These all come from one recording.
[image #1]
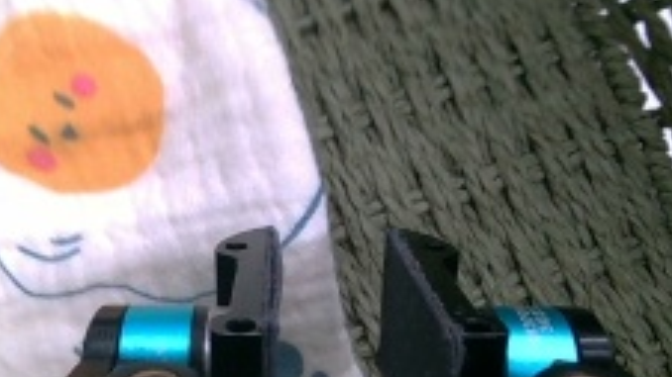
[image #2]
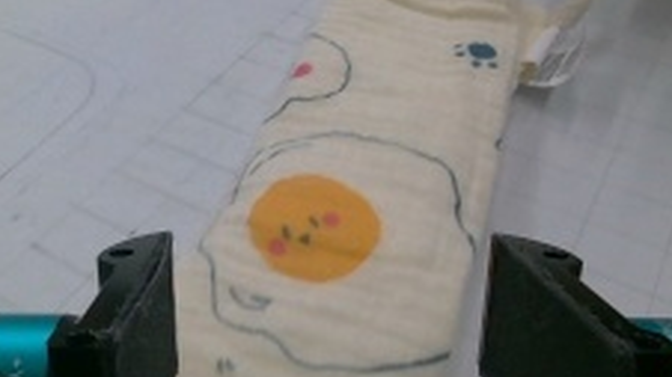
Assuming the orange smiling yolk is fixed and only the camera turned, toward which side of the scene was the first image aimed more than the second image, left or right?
right
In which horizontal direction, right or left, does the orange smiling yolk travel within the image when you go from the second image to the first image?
left
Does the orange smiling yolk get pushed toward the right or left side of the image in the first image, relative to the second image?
left
